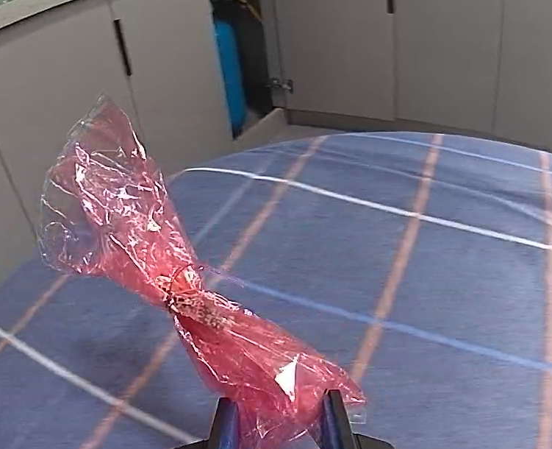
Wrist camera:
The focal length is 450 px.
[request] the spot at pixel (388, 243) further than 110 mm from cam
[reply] yes
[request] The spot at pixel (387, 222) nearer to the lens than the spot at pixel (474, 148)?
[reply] yes
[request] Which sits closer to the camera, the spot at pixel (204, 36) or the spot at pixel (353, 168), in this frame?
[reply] the spot at pixel (353, 168)
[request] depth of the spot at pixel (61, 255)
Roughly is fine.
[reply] roughly 137 mm
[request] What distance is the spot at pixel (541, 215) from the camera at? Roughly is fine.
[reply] roughly 269 mm
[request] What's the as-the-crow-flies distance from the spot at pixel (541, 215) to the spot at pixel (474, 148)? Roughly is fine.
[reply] roughly 93 mm
